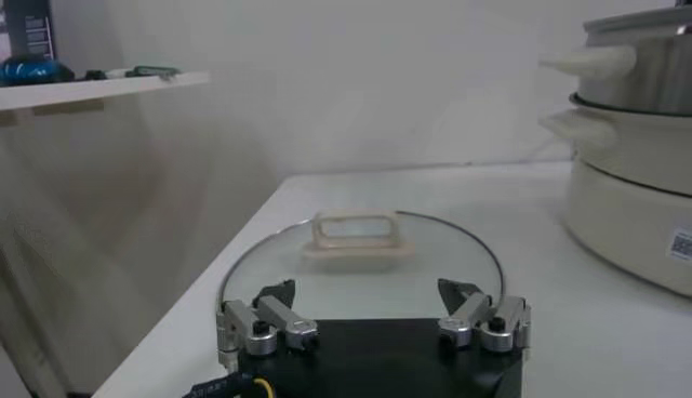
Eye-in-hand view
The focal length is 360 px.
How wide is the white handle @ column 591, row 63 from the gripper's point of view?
About 2.6 cm.
